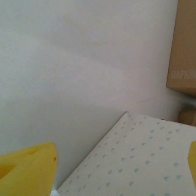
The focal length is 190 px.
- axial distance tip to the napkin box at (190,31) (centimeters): 20
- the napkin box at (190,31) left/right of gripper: right
